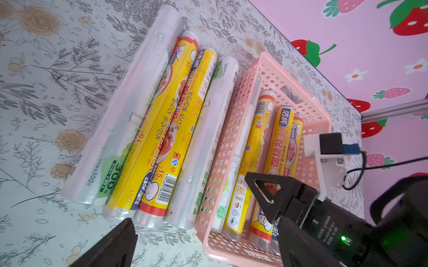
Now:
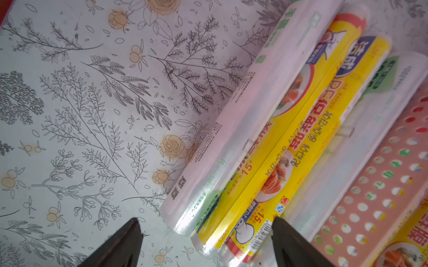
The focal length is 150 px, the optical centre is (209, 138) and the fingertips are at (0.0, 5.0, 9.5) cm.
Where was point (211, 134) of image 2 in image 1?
[101, 115]
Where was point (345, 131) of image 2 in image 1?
[206, 103]
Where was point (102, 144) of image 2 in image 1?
out of view
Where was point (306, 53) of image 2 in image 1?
[161, 56]
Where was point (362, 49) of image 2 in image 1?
[200, 55]
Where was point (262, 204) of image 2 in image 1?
[161, 163]
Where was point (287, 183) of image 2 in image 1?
[175, 142]
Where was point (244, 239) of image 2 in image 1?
[152, 196]
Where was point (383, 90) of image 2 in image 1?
[218, 76]
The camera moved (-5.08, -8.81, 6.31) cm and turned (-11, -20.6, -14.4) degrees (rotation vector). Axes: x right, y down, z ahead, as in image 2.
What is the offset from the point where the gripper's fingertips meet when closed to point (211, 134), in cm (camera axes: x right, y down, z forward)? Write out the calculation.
Same point in image 1: (101, 115)
Lens distortion: small
With the camera's turn undone = (101, 115) rotated by (11, 20.6, 14.4) degrees = (175, 73)
Shift in y = 73 − 134 = -61 px
Pixels from centre = 73 − 138 = -65 px
Depth = (focal length × move down − pixels from centre × move ahead) / shift = (150 × (-8.81) − (-65) × 6.31) / (-61) = (-1321.5 − (-410.15)) / (-61) = -911.35 / (-61) = 14.9 cm
Right of the camera = (x − centre x) × depth / focal length = (211 − 209) × 14.9 / 150 = 0.2 cm
Down from the camera = (y − centre y) × depth / focal length = (134 − 138) × 14.9 / 150 = -0.4 cm
From the fingertips = (right, down, depth) − fingertips = (0.2, -0.4, 14.9) − (0.0, 5.0, 9.5) = (0.2, -5.4, 5.4) cm
Between the fingers? no
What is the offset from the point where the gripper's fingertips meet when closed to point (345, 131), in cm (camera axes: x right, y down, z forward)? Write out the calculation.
Same point in image 1: (206, 103)
Lens distortion: small
With the camera's turn undone = (206, 103) rotated by (11, 20.6, 14.4) degrees = (278, 75)
Shift in x = 278 − 345 = -67 px
Pixels from centre = 278 − 209 = 69 px
Depth = (focal length × move right − pixels from centre × move ahead) / shift = (150 × (-5.08) − 69 × 6.31) / (-67) = (-762 − 435.39) / (-67) = -1197.39 / (-67) = 17.9 cm
Right of the camera ≈ 16.4 cm
Down from the camera ≈ -0.8 cm
From the fingertips = (right, down, depth) − fingertips = (16.4, -0.8, 17.9) − (0.0, 5.0, 9.5) = (16.4, -5.8, 8.4) cm
Between the fingers? no
